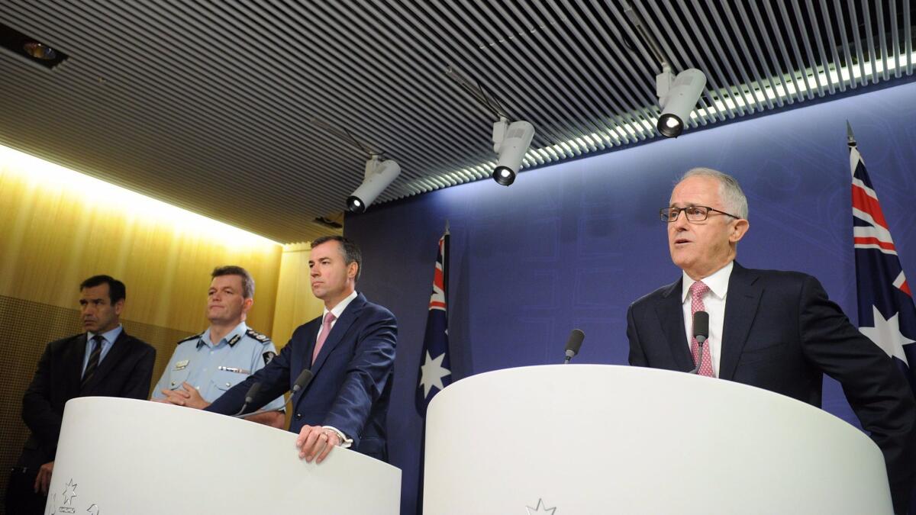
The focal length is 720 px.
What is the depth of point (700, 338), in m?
1.73
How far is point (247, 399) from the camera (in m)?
2.56
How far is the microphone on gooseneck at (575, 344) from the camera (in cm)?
168.5
